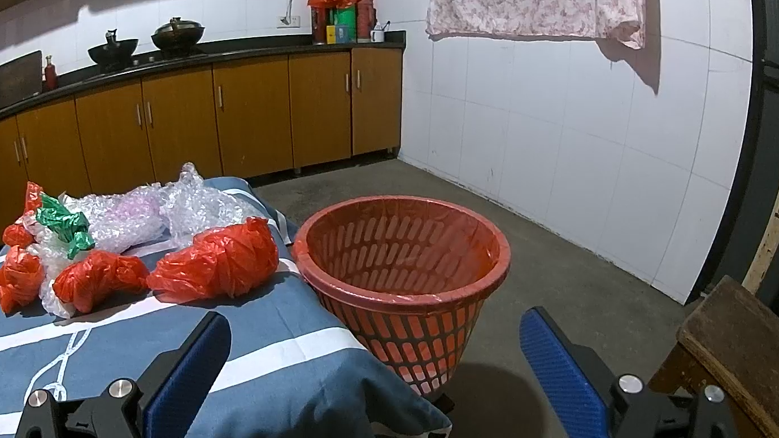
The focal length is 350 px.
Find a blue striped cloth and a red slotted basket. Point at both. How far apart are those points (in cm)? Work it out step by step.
Blue striped cloth: at (299, 410), depth ~ 22.9 cm
Red slotted basket: at (406, 270), depth ~ 59.5 cm
Offset across the image ~ 12.1 cm
Depth offset = 59.5 - 22.9 = 36.6 cm
Distance = sqrt(offset across the image**2 + depth offset**2) = sqrt(12.1**2 + 36.6**2) = 38.5 cm
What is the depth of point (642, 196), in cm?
101.7
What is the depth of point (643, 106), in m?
0.93
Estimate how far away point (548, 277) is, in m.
1.14
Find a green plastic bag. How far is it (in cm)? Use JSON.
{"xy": [77, 231], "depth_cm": 29.3}
